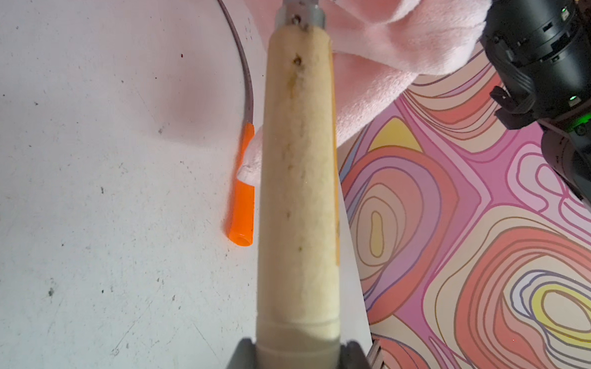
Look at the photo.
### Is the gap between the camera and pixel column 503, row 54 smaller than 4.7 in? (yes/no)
No

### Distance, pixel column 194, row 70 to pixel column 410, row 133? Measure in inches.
20.7 in

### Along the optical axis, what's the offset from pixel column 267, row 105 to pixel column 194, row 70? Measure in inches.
10.4 in

